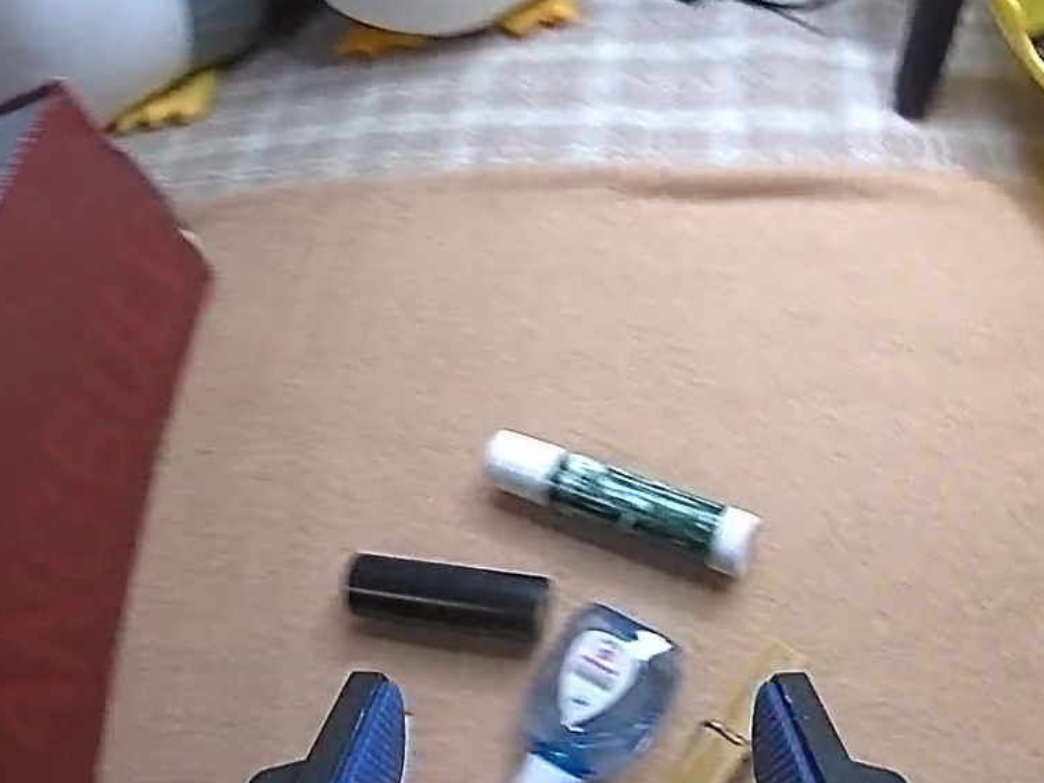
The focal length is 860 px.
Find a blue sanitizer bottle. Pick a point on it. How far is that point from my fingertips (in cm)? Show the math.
Where the fingertips would meet: pixel (582, 707), depth ≈ 12.9 cm
Blue sanitizer bottle: pixel (598, 694), depth ≈ 18.8 cm
Ahead = object depth - fingertip depth = 18.8 - 12.9 = 5.9 cm
Right of the fingertips ≈ 0.4 cm
Down from the fingertips ≈ 1.4 cm
Total distance = sqrt(ahead^2 + right^2 + down^2) = sqrt(5.9^2 + 0.4^2 + 1.4^2) = 6.1 cm
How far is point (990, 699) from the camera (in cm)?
18.5
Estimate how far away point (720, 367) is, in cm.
23.7
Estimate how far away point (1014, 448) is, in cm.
21.1
